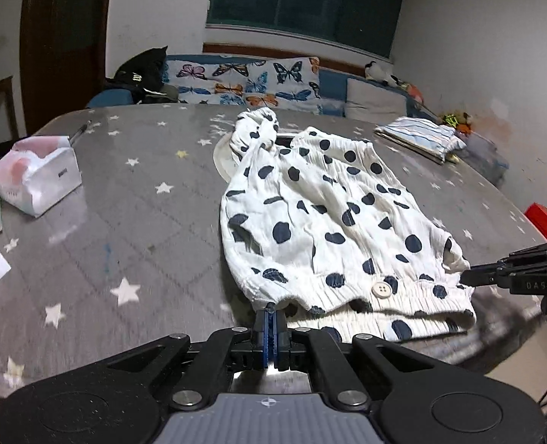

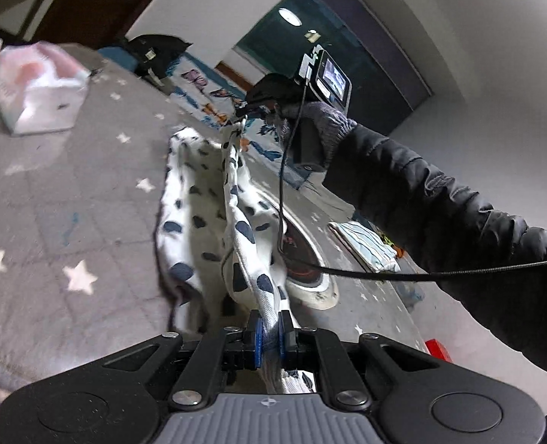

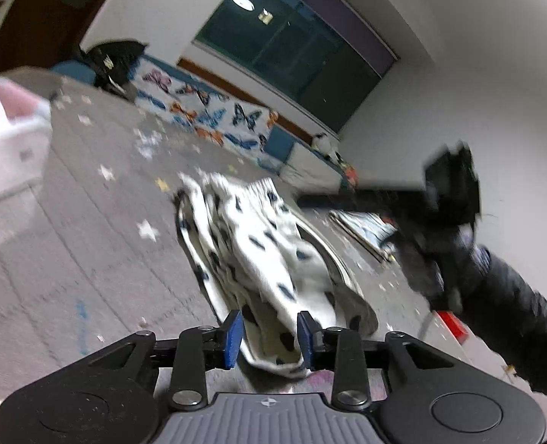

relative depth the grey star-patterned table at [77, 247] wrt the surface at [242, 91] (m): -2.24
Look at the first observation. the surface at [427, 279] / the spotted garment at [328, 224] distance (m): 0.12
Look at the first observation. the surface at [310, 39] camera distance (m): 2.35
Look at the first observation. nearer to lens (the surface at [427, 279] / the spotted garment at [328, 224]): surface at [427, 279]
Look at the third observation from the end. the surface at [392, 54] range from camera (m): 2.63
